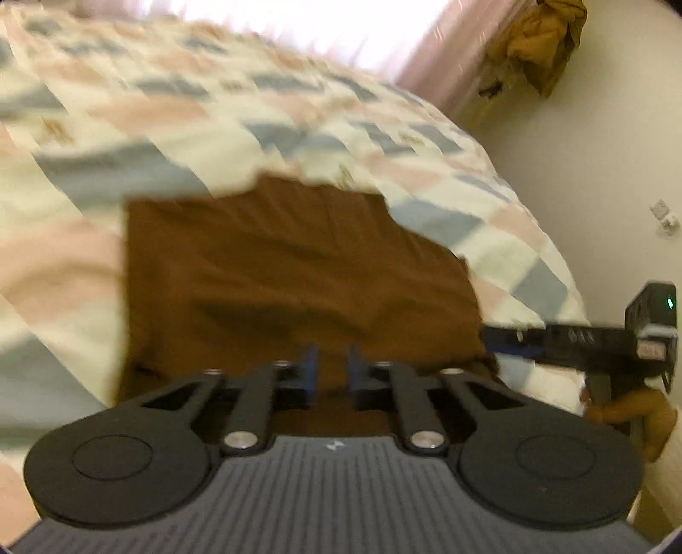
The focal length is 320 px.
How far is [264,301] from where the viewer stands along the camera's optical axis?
0.249 meters

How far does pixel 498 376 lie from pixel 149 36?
3.130 ft

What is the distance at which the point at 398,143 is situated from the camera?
0.666 m

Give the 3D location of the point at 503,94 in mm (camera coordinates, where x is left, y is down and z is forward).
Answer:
(-1000, -1054, 1463)

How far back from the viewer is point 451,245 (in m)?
0.451

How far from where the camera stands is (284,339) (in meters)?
0.239

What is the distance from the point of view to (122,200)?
0.246m

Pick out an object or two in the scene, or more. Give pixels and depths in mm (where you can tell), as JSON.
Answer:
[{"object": "ochre cloth", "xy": [537, 38], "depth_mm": 968}, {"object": "brown garment", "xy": [294, 272], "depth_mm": 284}, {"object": "patchwork quilt", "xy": [127, 127], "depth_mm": 295}, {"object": "cream wall", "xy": [597, 149]}]

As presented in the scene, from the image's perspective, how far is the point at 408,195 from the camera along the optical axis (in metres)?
0.503

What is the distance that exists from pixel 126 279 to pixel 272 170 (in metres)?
0.222

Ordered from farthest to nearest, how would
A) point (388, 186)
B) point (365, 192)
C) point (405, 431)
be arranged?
point (388, 186) → point (365, 192) → point (405, 431)

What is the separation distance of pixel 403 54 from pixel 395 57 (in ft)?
0.147

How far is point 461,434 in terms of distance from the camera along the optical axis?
0.066 m

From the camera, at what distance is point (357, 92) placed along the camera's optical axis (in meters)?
0.757

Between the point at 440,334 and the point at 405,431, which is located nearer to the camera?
the point at 405,431

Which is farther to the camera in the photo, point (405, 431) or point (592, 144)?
point (592, 144)

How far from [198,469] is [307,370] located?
0.059 m

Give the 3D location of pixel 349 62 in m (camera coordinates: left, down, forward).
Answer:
(-0.075, -1.048, 1.330)
